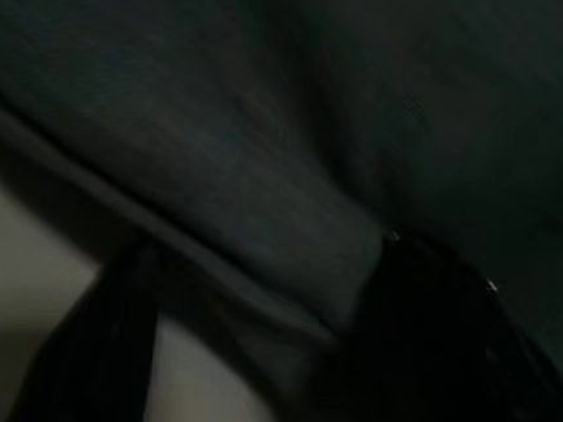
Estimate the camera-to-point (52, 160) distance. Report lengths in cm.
Seen from the camera, point (52, 160) lies at a depth of 8.4 centimetres.
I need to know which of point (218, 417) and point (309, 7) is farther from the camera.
Looking at point (218, 417) and point (309, 7), the one further back is point (218, 417).
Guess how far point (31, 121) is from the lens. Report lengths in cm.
Point (31, 121) lies at roughly 8.2 centimetres from the camera.
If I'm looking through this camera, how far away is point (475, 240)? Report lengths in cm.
From where the picture was taken, point (475, 240) is about 9.4 centimetres away.
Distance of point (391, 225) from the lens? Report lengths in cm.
Point (391, 225) lies at roughly 9.5 centimetres from the camera.
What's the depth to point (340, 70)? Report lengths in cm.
Measured from the camera, point (340, 70) is 8.8 centimetres away.
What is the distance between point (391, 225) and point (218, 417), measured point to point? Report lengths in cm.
The segment joining point (391, 225) and point (218, 417) has a length of 6.1 centimetres.
